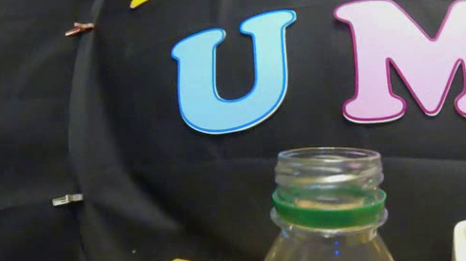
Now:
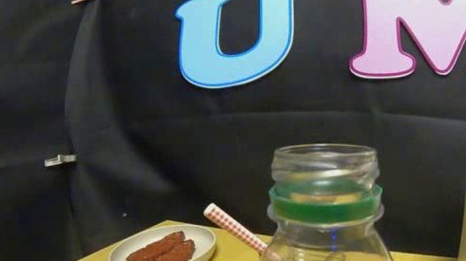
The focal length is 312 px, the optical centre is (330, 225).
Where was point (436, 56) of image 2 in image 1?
[425, 96]
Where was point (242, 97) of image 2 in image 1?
[242, 142]
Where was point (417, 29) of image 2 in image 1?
[406, 69]
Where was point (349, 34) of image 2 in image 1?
[341, 77]
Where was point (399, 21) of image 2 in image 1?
[389, 61]
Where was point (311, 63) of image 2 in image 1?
[306, 107]
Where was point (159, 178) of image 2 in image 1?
[167, 219]
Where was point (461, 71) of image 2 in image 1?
[450, 111]
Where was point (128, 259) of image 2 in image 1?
out of view
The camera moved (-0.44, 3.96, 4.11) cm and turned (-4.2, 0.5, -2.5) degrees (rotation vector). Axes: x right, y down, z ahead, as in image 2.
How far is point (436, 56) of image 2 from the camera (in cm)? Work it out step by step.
Match in image 1: (425, 96)
Lens distortion: too large to triangulate
Depth ≈ 42.6 cm
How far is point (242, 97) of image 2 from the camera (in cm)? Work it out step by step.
Match in image 1: (242, 142)
Lens distortion: too large to triangulate
Depth ≈ 54.9 cm
